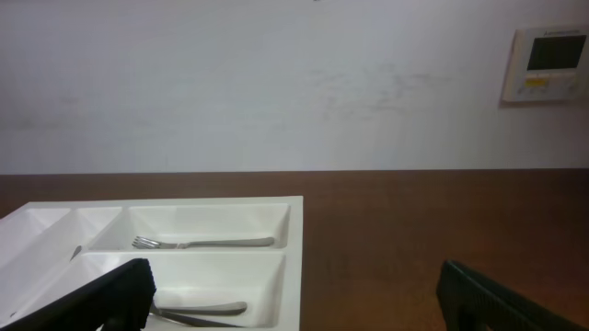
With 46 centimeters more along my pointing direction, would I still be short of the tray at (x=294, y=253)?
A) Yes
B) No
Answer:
B
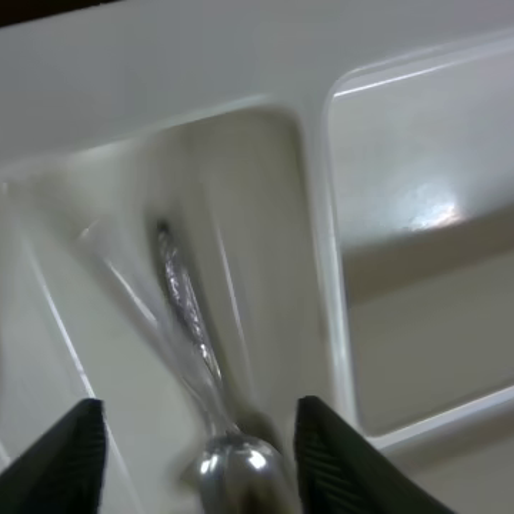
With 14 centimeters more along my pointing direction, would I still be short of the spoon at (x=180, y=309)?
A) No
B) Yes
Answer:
A
